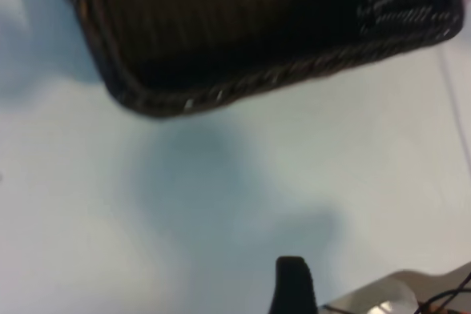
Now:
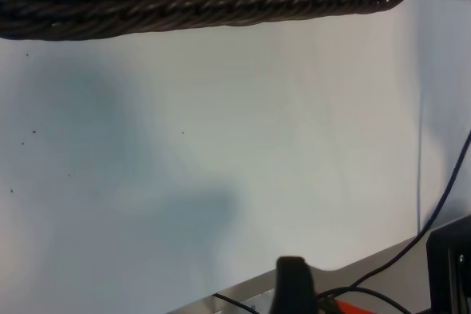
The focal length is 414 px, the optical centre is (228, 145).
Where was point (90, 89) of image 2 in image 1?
[212, 145]
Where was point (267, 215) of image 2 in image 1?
[367, 231]
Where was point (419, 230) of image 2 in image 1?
out of view
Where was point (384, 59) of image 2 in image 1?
[459, 78]
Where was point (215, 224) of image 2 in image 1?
[321, 242]
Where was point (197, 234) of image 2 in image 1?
[308, 251]
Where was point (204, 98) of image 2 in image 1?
[298, 138]
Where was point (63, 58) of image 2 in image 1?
[192, 126]
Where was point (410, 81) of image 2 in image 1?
out of view
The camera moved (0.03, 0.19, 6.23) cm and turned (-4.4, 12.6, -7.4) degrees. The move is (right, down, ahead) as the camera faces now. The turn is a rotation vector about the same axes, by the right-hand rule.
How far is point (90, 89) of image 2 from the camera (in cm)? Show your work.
In image 1: (212, 145)
Lens distortion: small
With the camera's turn undone = (212, 145) rotated by (4.4, -12.6, 7.4) degrees = (121, 104)
Parallax in x = 121 - 90 = 31 px
Pixels from centre = 121 - 228 = -107 px
Depth = (focal length * move right - pixels from centre * move ahead) / parallax = (414 * 0.03 - (-107) * 6.23) / 31 = (12.42 - (-666.61)) / 31 = 679.03 / 31 = 21.9 cm
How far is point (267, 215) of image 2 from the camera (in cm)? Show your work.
In image 1: (367, 231)
Lens distortion: small
With the camera's turn undone = (367, 231) rotated by (4.4, -12.6, 7.4) degrees = (261, 206)
Parallax in y = 206 - 215 = -9 px, too small to triangulate
Estimated depth: about 29.0 cm
